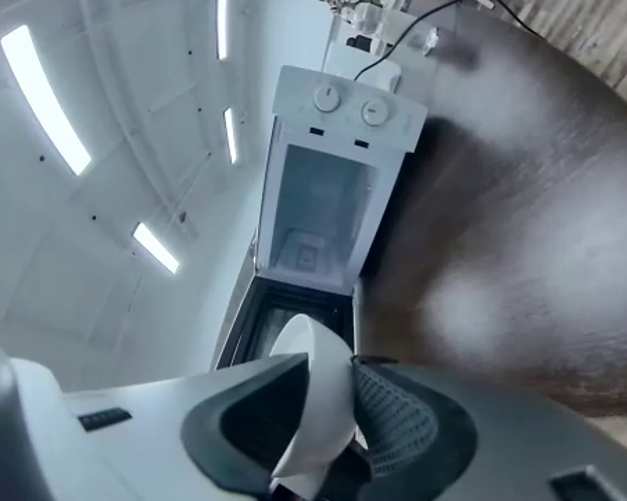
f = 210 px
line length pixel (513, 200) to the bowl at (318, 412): 0.7 ft
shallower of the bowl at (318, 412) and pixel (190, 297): The bowl at (318, 412)
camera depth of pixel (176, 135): 9.8 ft
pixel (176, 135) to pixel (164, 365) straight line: 12.9 ft
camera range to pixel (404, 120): 0.9 ft
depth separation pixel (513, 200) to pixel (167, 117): 8.1 ft
